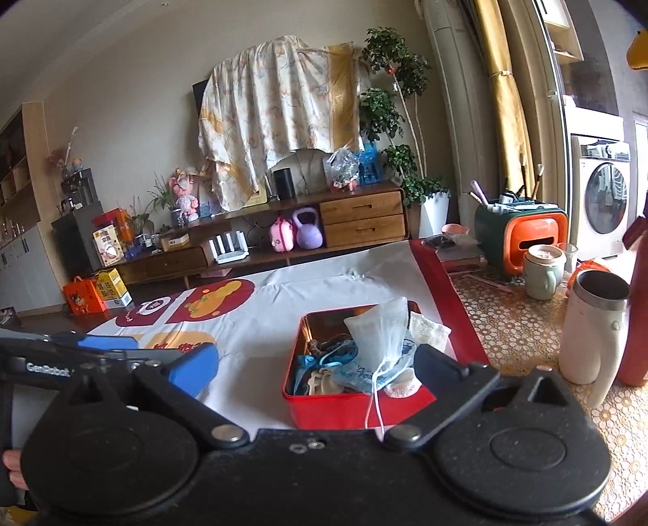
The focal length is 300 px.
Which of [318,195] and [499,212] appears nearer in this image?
[499,212]

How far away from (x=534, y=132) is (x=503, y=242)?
1316mm

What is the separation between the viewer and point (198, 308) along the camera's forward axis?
72.1 cm

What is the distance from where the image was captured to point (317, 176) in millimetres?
2099

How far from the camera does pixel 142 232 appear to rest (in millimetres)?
2316

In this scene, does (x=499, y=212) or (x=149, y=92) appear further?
(x=149, y=92)

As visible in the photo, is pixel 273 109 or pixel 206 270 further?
pixel 206 270

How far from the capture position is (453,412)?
6.1cm

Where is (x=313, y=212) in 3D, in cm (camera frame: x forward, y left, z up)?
(189.5, 3.5, 40.0)

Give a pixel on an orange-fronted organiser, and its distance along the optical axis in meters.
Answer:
(523, 227), 0.489 meters

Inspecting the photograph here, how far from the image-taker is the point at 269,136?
1857mm

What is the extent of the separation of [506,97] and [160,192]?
2.533 metres

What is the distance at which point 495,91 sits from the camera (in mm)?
1215

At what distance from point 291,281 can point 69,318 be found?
9.064ft

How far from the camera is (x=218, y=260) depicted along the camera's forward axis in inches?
82.55

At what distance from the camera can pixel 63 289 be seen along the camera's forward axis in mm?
2107

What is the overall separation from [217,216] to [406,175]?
1349 millimetres

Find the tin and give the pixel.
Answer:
(344, 409)

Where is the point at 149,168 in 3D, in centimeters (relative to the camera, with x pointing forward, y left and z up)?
(210.1, 139.8, 88.0)
